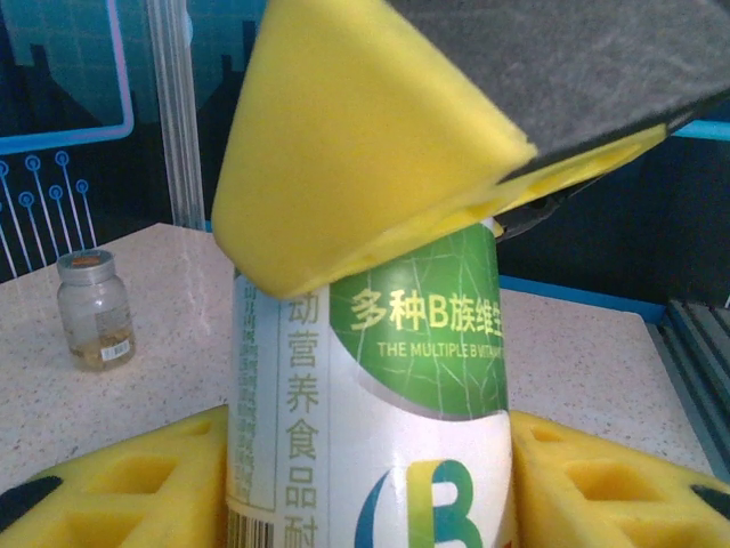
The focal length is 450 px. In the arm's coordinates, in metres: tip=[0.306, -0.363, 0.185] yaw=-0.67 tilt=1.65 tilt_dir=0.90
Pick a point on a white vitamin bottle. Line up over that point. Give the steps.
White vitamin bottle: at (376, 377)
Spot straight below the gripper: below the image
Error right in the image ≈ -0.001 m
Error up in the image ≈ -0.023 m, ignoring height (the point only appears above the landing spot because of the viewpoint)
Image right, in the arm's axes = (cos(yaw), sin(yaw)) = (cos(-0.67), sin(-0.67)) = (0.784, -0.621)
Image up, in the arm's axes = (-sin(yaw), cos(yaw)) = (0.621, 0.784)
Move = error right · image right + error up · image up = -0.001 · (0.784, -0.621) + (-0.023) · (0.621, 0.784) = (-0.015, -0.017) m
New position = tip + move = (0.306, -0.363) + (-0.015, -0.017) = (0.291, -0.380) m
Length of the move = √((-0.015)² + (-0.017)²) = 0.023 m
Lined up before the move (within 0.02 m)? 0.023 ≥ 0.02, so no
